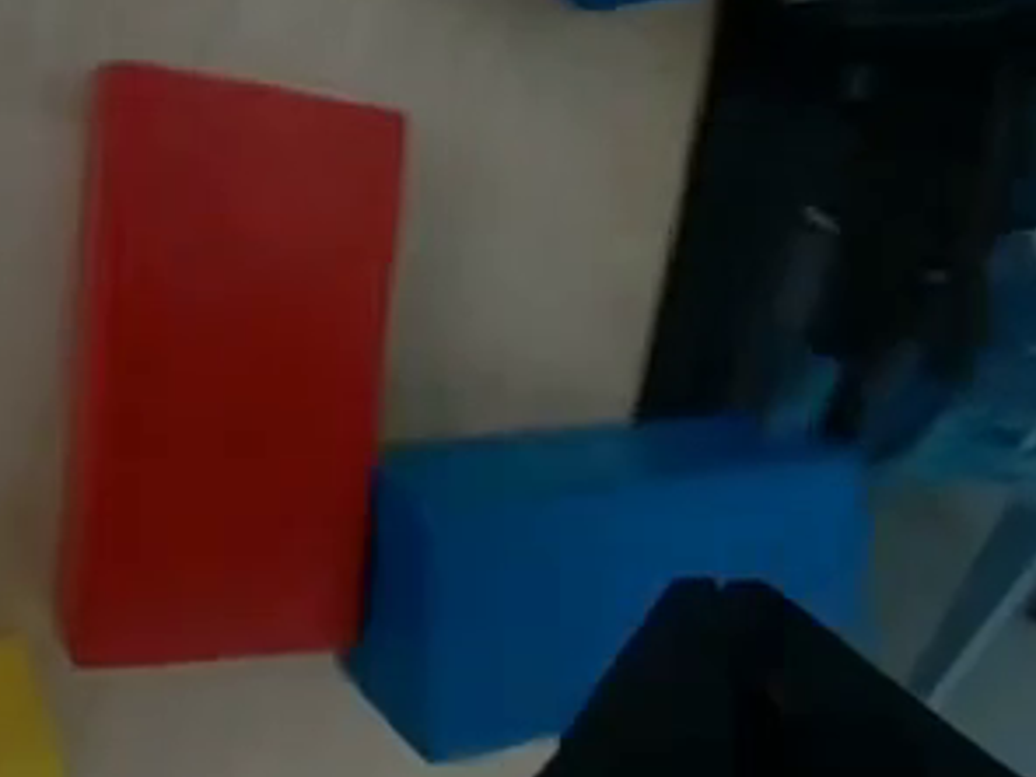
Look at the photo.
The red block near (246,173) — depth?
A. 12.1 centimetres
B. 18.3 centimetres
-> A
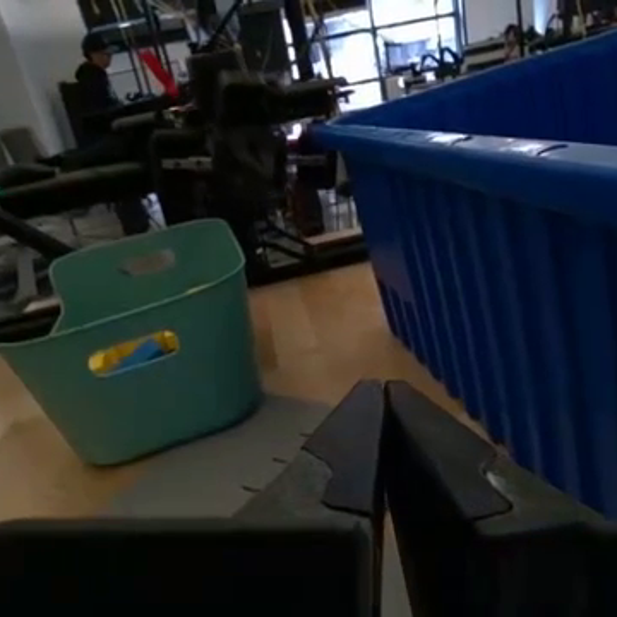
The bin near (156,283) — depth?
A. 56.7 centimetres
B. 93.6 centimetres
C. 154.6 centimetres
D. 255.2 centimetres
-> A
